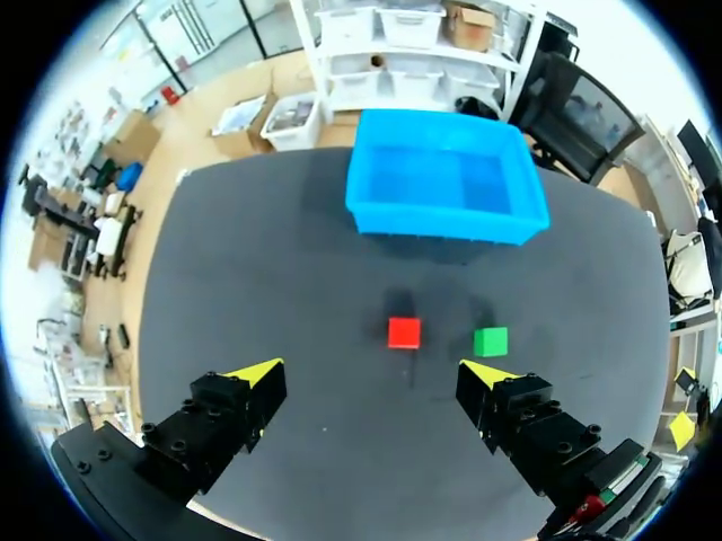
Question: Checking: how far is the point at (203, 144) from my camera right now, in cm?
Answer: Approximately 136.0 centimetres

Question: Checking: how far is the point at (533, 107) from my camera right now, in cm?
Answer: Approximately 67.4 centimetres

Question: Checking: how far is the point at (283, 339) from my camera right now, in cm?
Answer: Approximately 26.5 centimetres

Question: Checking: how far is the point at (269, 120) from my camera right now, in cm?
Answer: Approximately 113.5 centimetres

